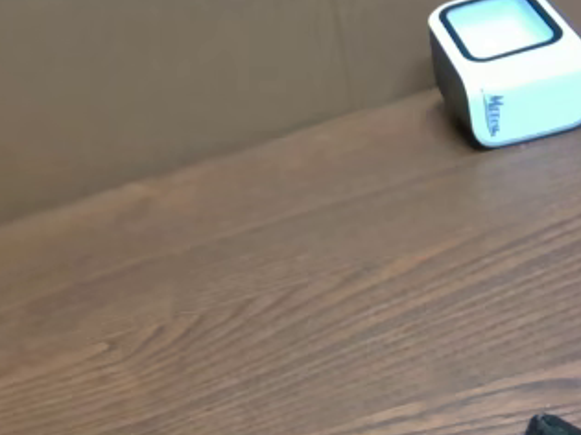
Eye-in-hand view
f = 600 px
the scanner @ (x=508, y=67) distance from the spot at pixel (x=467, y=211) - 12.4 cm
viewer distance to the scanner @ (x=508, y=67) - 48.1 cm
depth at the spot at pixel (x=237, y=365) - 34.8 cm
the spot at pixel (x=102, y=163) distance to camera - 61.2 cm
